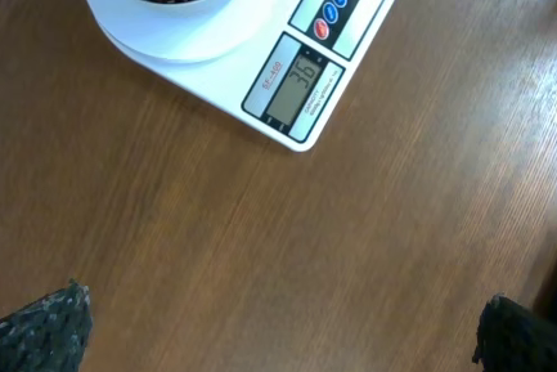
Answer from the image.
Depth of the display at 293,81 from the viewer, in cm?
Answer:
Close to 31.7 centimeters.
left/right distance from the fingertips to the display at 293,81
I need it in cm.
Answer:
I'd say 0.2 centimeters right.
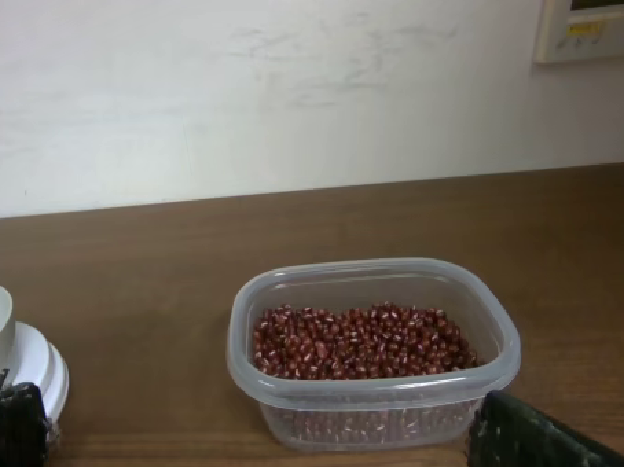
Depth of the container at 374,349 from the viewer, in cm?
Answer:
Close to 28.2 centimeters.
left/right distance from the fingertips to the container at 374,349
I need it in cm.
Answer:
I'd say 6.8 centimeters right.
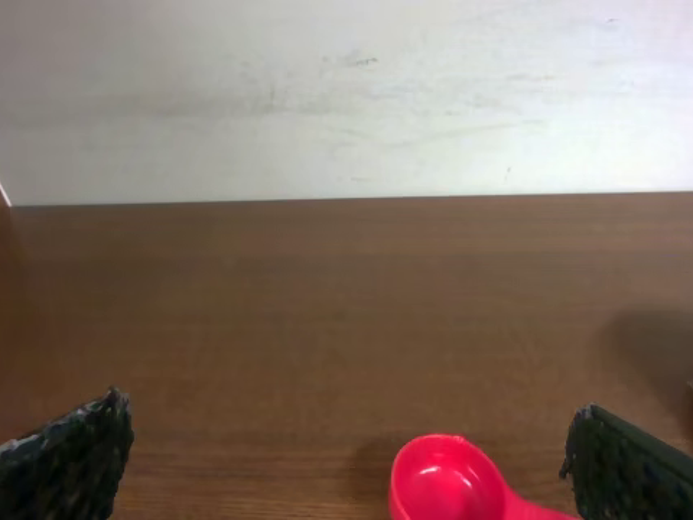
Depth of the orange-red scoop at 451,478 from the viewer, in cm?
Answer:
Close to 25.1 centimeters.
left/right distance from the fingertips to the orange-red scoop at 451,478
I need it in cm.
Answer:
I'd say 5.1 centimeters right.
